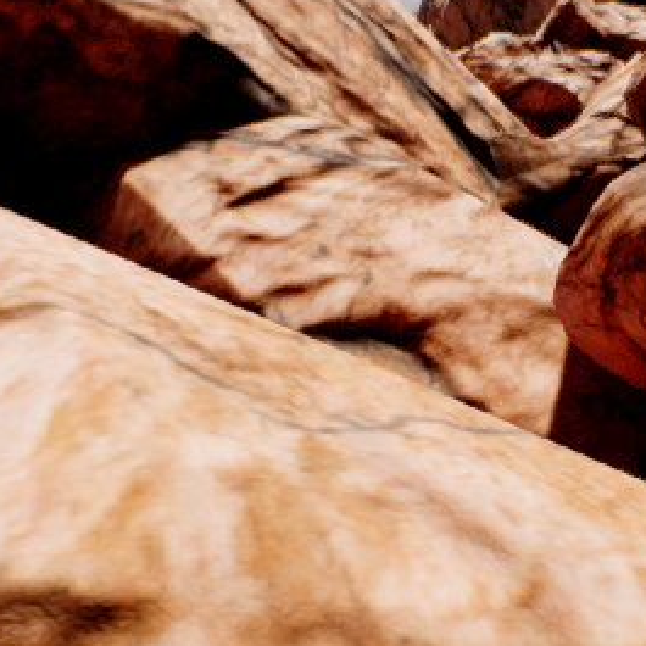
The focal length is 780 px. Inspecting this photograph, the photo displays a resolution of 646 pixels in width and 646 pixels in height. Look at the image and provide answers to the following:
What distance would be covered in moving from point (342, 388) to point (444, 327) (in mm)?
3522

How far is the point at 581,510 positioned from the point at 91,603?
267cm

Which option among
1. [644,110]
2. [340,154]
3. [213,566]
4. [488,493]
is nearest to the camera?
[213,566]

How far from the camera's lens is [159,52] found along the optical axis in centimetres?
1347

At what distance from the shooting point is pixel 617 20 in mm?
37350

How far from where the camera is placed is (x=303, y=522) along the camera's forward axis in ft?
12.3

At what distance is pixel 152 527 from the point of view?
371 centimetres

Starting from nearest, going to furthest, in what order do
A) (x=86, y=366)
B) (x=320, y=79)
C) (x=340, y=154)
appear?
(x=86, y=366) → (x=340, y=154) → (x=320, y=79)

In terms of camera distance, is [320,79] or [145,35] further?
[320,79]

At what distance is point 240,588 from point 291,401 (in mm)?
2129

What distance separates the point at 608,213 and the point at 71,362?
4987 mm

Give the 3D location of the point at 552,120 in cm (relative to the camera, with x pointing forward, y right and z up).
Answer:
(3223, 993, 873)

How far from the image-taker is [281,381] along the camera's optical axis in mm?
5787

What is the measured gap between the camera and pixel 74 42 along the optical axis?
43.0ft

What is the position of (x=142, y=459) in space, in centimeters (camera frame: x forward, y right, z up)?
(408, -83, -67)

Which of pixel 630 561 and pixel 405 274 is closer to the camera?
pixel 630 561

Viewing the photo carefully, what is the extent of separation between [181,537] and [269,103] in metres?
12.0

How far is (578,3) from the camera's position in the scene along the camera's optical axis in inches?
1420

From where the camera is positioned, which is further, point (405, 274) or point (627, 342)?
point (405, 274)

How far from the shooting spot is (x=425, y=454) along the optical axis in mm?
4950

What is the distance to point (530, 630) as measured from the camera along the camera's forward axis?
11.1 feet

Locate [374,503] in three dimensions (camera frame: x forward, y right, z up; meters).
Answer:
(4.05, 0.29, -0.93)

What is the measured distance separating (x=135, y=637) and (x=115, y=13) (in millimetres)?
12000
